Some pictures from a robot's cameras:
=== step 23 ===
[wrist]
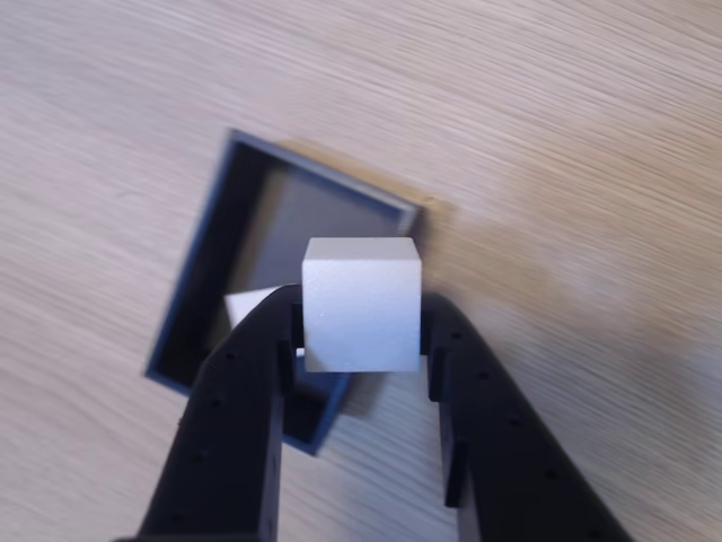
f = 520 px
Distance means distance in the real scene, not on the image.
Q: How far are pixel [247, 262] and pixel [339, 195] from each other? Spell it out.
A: Four centimetres.
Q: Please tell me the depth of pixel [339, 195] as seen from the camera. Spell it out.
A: Seventeen centimetres.
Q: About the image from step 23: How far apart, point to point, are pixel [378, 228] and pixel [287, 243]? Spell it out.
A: Three centimetres.
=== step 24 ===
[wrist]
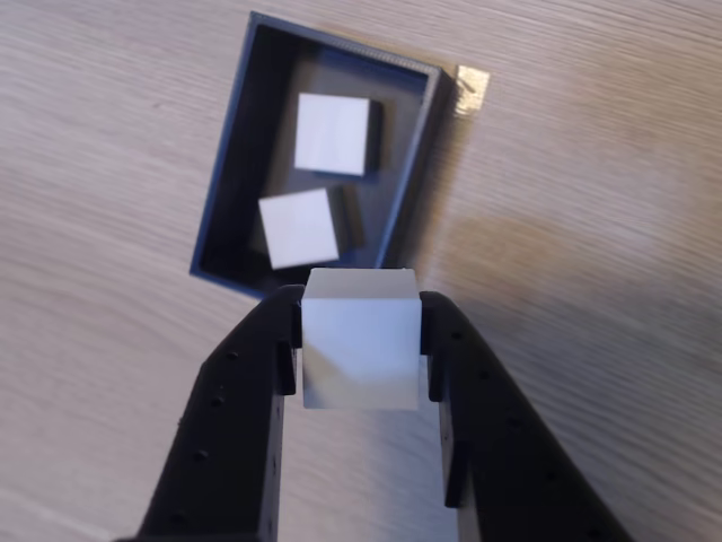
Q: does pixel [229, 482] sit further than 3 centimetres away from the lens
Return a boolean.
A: True
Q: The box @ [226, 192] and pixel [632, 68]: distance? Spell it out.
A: Fifteen centimetres.
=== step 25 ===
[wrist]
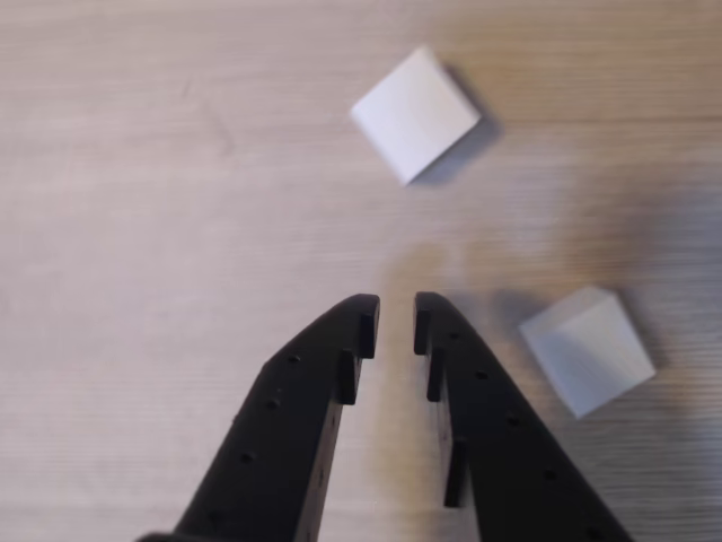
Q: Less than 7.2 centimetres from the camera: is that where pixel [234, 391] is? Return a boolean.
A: False
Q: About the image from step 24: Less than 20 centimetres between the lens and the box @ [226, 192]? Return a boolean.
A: True
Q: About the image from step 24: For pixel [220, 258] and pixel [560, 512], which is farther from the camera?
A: Pixel [220, 258].
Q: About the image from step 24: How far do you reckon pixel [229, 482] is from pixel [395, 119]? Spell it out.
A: Fourteen centimetres.
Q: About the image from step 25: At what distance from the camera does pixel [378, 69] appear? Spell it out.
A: Seventeen centimetres.
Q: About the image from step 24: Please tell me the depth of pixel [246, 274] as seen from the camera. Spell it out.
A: Eighteen centimetres.
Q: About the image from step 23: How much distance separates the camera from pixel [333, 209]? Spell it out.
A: Seventeen centimetres.
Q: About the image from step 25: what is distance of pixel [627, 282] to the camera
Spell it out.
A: Fifteen centimetres.
